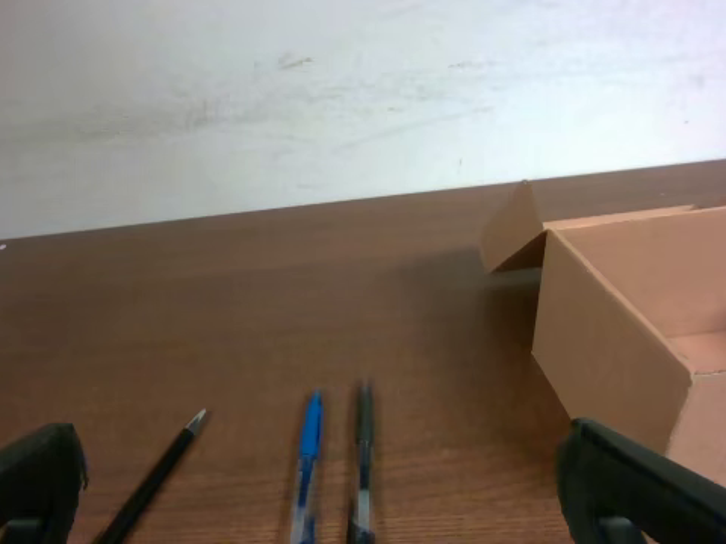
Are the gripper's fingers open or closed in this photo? Open, fingers spread apart
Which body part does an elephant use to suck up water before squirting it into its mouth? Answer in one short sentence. An elephant uses its trunk to suck up water.
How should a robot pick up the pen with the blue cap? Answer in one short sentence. Grip it gently across the middle of its barrel so it doesn't roll or slip.
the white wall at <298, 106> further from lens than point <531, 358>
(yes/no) Yes.
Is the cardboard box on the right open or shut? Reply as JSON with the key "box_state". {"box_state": "open"}
